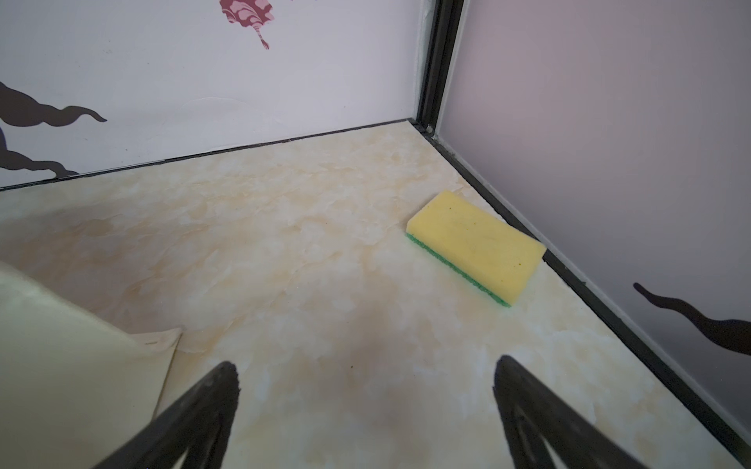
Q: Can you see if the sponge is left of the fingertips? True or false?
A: false
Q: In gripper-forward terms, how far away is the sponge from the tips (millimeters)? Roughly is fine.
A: 158
